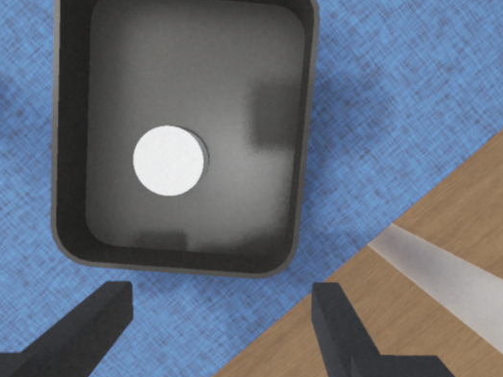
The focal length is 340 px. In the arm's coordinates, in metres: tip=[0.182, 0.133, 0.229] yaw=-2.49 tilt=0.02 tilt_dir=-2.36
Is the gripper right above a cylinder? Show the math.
Cylinder: at (170, 160)
Where the gripper would land: (236, 232)
Error right in the image ~ -0.049 m
Error up in the image ~ 0.064 m
Image right, in the arm's axes = (cos(yaw), sin(yaw)) = (cos(-2.49), sin(-2.49)) = (-0.795, -0.606)
Image up, in the arm's axes = (-sin(yaw), cos(yaw)) = (0.606, -0.795)
Move = error right * image right + error up * image up = -0.049 * (-0.795, -0.606) + 0.064 * (0.606, -0.795) = (0.078, -0.021) m
Target = tip + move = (0.182, 0.133) + (0.078, -0.021) = (0.260, 0.112) m
Length of the move = sqrt(0.078**2 + (-0.021)**2) = 0.081 m
Lined up (within 0.02 m)? 0.081 >= 0.02, so no
